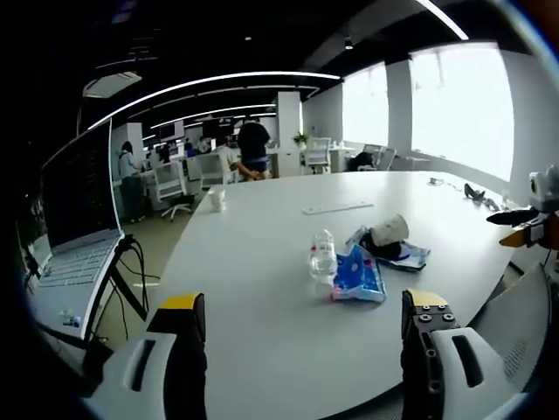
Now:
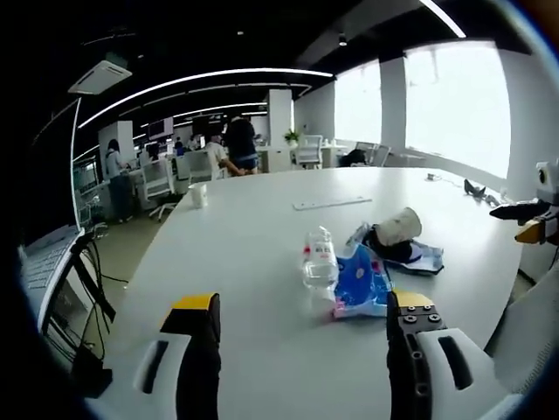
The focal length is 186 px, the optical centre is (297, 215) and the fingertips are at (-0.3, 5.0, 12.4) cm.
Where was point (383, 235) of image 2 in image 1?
[376, 238]
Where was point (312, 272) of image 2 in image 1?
[317, 265]
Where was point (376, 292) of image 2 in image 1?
[365, 281]
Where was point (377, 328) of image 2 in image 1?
[366, 308]
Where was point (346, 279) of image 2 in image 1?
[343, 271]
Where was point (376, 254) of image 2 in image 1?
[370, 253]
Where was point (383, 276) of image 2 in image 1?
[373, 271]
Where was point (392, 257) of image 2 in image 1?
[383, 255]
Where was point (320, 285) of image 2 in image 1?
[323, 275]
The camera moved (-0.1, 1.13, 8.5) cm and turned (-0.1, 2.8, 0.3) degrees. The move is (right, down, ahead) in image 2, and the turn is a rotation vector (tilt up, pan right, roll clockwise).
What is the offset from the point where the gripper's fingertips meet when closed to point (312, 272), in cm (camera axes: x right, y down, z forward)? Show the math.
Same point in image 1: (317, 265)
Lens distortion: small
Without the rotation = (317, 265) rotated by (0.1, -2.8, -0.3) degrees = (308, 264)
Disparity in y = 264 - 272 = -8 px, too small to triangulate
Estimated depth ≈ 26.4 cm
Right of the camera ≈ 2.2 cm
Down from the camera ≈ 8.3 cm
From the fingertips = (right, down, depth) - fingertips = (2.2, 8.3, 26.4) - (-0.3, 5.0, 12.4) = (2.5, 3.3, 14.0) cm
Would closing now pinch that exact spot? no
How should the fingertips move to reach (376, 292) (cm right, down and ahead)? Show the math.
Same point in image 1: (365, 281)
Lens distortion: too large to triangulate
Estimated depth ≈ 25.1 cm
Right of the camera ≈ 12.3 cm
Down from the camera ≈ 11.8 cm
From the fingertips = (right, down, depth) - fingertips = (12.3, 11.8, 25.1) - (-0.3, 5.0, 12.4) = (12.6, 6.8, 12.7) cm
Would closing now pinch that exact spot? no
